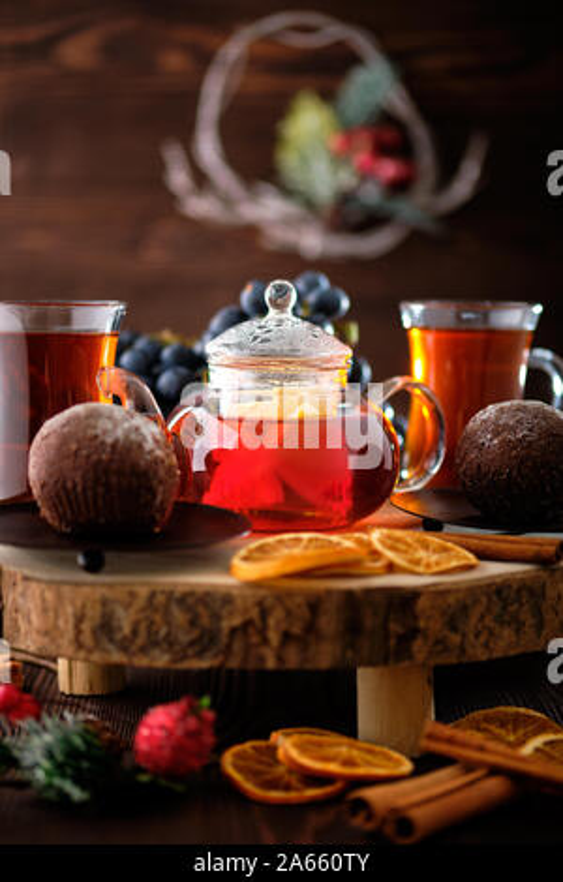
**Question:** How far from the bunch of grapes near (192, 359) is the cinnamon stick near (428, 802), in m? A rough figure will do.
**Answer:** approx. 0.46 m

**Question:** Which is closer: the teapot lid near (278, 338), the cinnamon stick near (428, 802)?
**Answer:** the cinnamon stick

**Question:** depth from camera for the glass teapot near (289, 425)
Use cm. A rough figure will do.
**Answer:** approx. 83 cm

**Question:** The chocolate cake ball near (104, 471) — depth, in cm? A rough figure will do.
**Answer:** approx. 78 cm

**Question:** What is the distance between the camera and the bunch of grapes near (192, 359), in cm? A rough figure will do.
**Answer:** approx. 112 cm

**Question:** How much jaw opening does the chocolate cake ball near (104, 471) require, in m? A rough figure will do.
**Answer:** approx. 0.07 m

